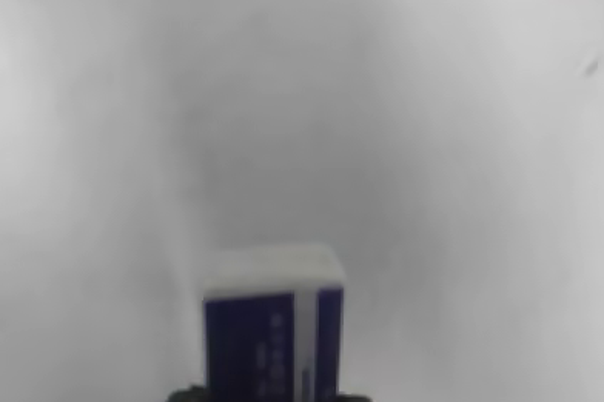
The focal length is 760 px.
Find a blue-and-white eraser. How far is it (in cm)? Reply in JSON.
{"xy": [271, 298], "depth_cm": 10.6}
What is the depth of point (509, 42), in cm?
14.9
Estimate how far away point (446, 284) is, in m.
0.167
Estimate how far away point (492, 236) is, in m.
0.165
